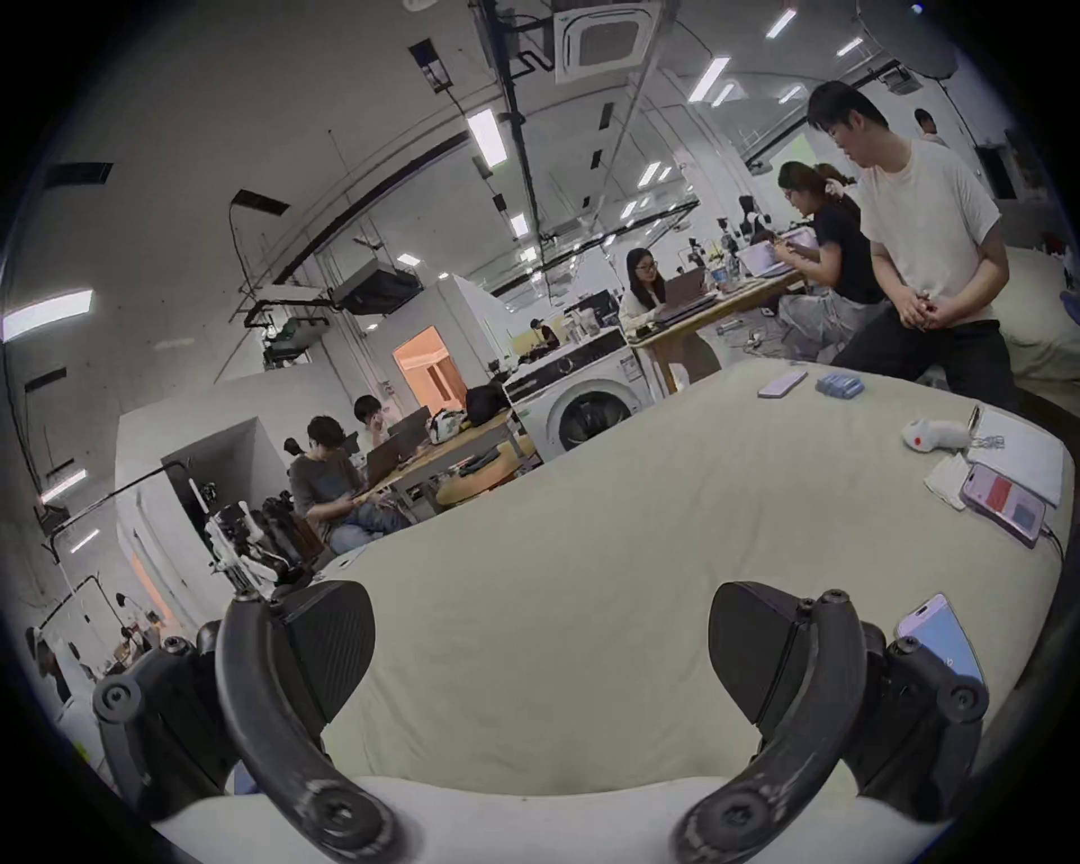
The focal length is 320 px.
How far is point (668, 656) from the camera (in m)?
0.284
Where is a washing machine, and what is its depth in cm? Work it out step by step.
Pixel: (590, 385)
Edges: (521, 421), (636, 359)
Apparent size = sqrt((636 - 521)^2 + (421 - 359)^2) = 131 px
Actual size: about 58.4 cm
Distance from the camera = focal length * actual size / apparent size = 320 * 58.4 / 131 = 142.7 cm
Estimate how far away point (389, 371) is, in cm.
611.9
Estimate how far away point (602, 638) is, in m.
0.357
